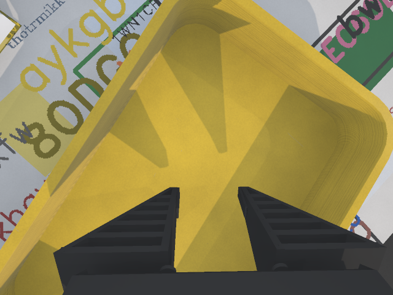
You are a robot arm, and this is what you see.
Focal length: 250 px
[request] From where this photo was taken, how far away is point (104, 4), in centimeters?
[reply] 14.1cm
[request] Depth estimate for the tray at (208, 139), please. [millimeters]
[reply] 150mm
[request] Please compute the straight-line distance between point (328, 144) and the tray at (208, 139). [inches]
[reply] 3.1in
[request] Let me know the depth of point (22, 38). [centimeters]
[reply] 13.6cm
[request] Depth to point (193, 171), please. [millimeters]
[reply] 149mm
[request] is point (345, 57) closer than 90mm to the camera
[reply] Nope
